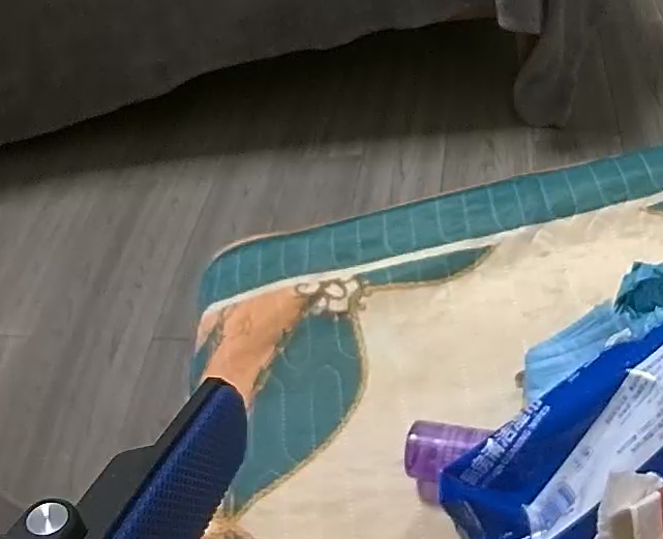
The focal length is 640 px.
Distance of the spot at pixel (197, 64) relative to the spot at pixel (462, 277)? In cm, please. About 69.5 centimeters.
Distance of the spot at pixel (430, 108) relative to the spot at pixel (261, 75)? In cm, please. About 36.7 centimeters.
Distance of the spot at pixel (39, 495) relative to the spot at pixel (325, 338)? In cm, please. About 53.3 centimeters.
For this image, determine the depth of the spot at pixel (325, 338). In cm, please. Looks like 41.7 centimeters.
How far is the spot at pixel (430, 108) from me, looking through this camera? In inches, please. It's about 36.4 inches away.
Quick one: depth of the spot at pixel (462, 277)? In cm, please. It's about 41.1 centimeters away.
